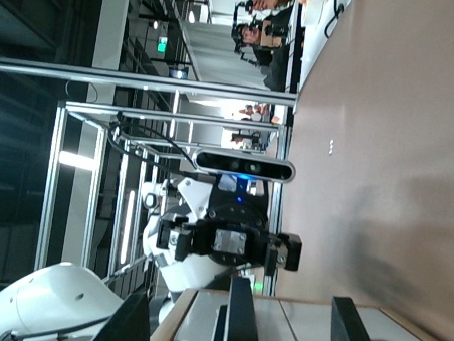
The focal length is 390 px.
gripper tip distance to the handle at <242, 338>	17 mm
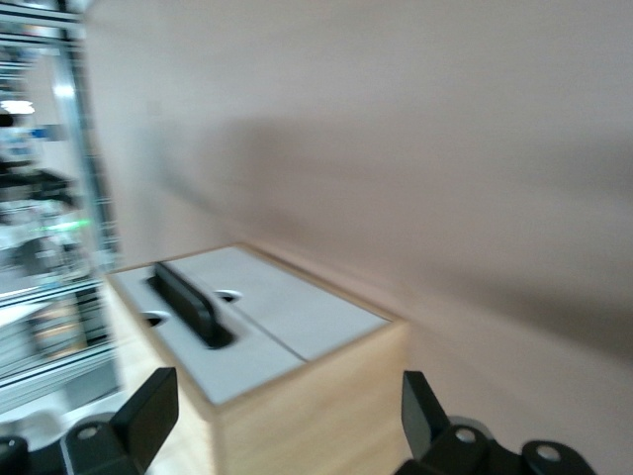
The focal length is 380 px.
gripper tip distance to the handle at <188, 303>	234 mm
